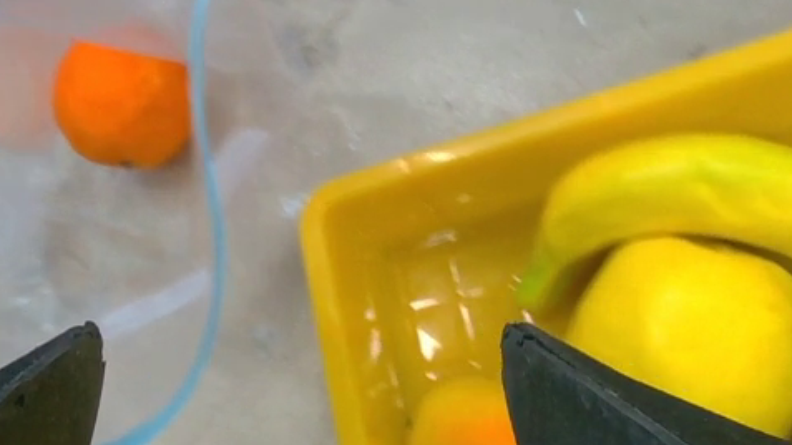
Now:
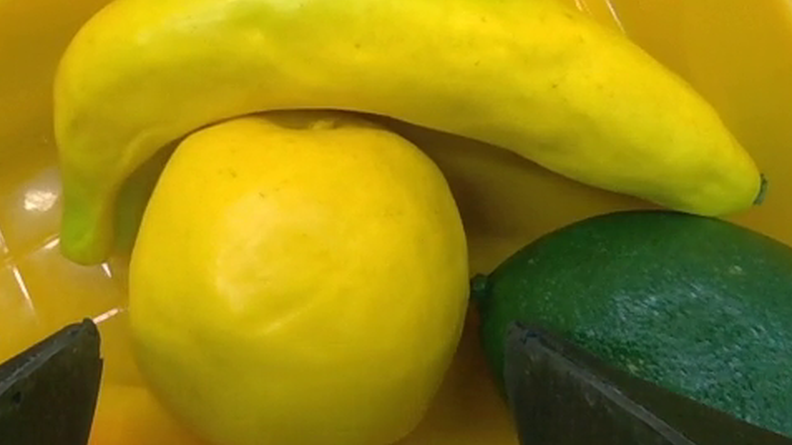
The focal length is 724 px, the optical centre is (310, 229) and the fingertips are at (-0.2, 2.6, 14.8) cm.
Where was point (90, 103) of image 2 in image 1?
[580, 209]
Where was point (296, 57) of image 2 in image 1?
[729, 205]
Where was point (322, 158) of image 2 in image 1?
[732, 268]
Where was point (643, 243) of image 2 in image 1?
out of view
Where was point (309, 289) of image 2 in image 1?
[711, 342]
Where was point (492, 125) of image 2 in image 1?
out of view
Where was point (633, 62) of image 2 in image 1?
out of view
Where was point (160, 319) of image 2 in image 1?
[604, 342]
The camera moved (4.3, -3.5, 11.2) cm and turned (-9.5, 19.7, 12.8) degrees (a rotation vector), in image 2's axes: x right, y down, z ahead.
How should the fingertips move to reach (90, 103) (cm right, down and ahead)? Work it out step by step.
In image 1: (580, 209)
Lens distortion: small
With the camera's turn undone = (580, 209) rotated by (9.5, -19.7, -12.8) degrees = (300, 62)
Parallax in x = 300 − 90 = 210 px
Pixels from centre = 300 − 310 = -10 px
Depth = (focal length × move right − pixels from centre × move ahead) ÷ parallax = (724 × 4.3 − (-10) × 11.2) ÷ 210 = (3113.2 − (-112)) ÷ 210 = 3225.2 ÷ 210 = 15.4 cm
Right of the camera = (x − centre x) × depth ÷ focal length = (90 − 310) × 15.4 ÷ 724 = -4.7 cm
Down from the camera = (y − centre y) × depth ÷ focal length = (103 − 229) × 15.4 ÷ 724 = -2.7 cm
Offset = (right, down, depth) − fingertips = (-4.7, -2.7, 15.4) − (-0.2, 2.6, 14.8) = (-4.5, -5.3, 0.6) cm
If I closed now, would that point be between the fingertips? no
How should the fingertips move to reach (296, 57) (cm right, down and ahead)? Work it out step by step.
In image 1: (729, 205)
Lens distortion: small
With the camera's turn undone = (729, 205) rotated by (9.5, -19.7, -12.8) degrees = (424, 35)
Parallax in x = 424 − 296 = 128 px
Pixels from centre = 424 − 310 = 114 px
Depth = (focal length × move right − pixels from centre × move ahead) ÷ parallax = (724 × 4.3 − 114 × 11.2) ÷ 128 = (3113.2 − 1276.8) ÷ 128 = 1836.4 ÷ 128 = 14.3 cm
Right of the camera = (x − centre x) × depth ÷ focal length = (296 − 310) × 14.3 ÷ 724 = -0.3 cm
Down from the camera = (y − centre y) × depth ÷ focal length = (57 − 229) × 14.3 ÷ 724 = -3.4 cm
Offset = (right, down, depth) − fingertips = (-0.3, -3.4, 14.3) − (-0.2, 2.6, 14.8) = (-0.1, -6.0, -0.5) cm
If I closed now, would that point be between the fingertips? no
